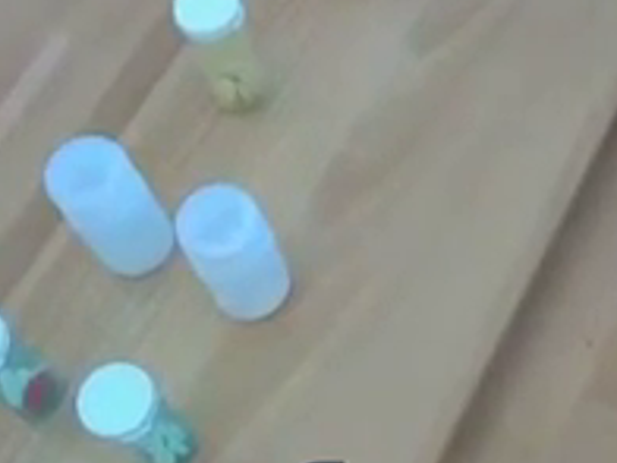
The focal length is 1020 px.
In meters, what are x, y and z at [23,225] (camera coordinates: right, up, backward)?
(-0.135, 0.001, -0.527)

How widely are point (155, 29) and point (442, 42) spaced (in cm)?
16.4

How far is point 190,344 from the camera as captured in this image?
435 mm

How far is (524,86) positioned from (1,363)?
0.826 ft

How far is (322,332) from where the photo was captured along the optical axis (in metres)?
0.428

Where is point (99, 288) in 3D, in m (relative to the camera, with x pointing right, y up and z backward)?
(-0.087, -0.025, -0.453)

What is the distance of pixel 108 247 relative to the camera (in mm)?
430

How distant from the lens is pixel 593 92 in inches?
18.18

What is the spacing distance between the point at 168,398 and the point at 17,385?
0.187 ft

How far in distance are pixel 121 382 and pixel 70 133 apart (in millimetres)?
214

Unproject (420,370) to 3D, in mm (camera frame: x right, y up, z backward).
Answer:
(46, -57, -414)

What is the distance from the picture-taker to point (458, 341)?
0.418m

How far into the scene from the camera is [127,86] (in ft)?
1.822

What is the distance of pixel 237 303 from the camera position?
422 millimetres

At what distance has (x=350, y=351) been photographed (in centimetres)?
42.3

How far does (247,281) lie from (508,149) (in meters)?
0.135

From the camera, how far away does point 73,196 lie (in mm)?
404
